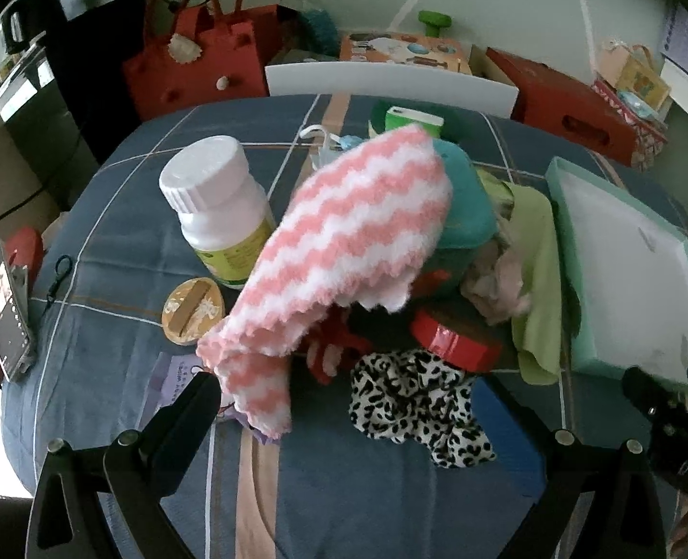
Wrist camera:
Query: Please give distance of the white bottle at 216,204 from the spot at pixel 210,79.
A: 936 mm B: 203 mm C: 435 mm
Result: C
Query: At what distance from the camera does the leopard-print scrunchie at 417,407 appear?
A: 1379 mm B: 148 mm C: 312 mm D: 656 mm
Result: B
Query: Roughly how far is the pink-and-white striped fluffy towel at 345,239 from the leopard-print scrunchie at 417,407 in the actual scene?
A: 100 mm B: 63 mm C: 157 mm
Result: A
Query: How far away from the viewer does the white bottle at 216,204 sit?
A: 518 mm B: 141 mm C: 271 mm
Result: B
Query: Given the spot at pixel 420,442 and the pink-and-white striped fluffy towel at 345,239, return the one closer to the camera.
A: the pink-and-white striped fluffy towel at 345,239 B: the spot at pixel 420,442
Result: A
